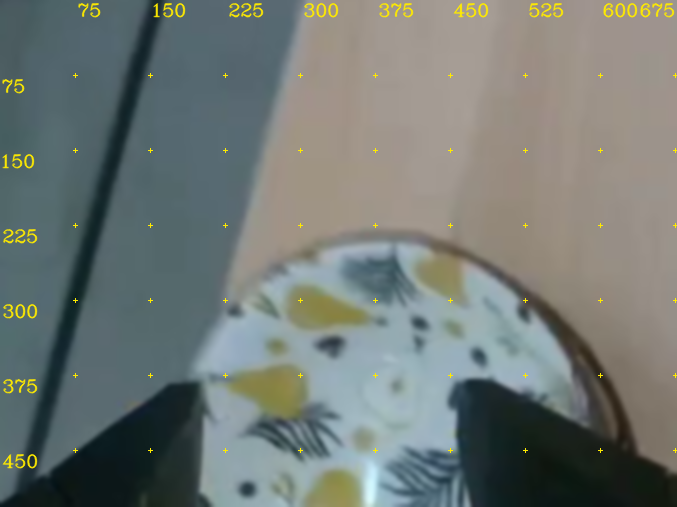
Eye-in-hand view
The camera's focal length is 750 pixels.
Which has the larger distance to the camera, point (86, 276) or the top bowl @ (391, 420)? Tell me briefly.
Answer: Point (86, 276) is further.
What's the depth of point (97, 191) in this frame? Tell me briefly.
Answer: Somewhere near 1791 mm.
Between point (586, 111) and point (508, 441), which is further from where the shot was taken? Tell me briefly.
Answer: Point (586, 111) is the more distant one.
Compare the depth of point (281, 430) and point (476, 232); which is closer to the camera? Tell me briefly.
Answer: point (281, 430)
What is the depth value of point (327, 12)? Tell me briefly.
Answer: I'd say 315 mm.
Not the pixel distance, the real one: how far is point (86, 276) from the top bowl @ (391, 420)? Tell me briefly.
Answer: I get 1641 mm.
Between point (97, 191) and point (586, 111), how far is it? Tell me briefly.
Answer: Just about 1694 mm.
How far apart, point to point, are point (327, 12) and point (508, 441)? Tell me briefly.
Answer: About 257 mm apart.
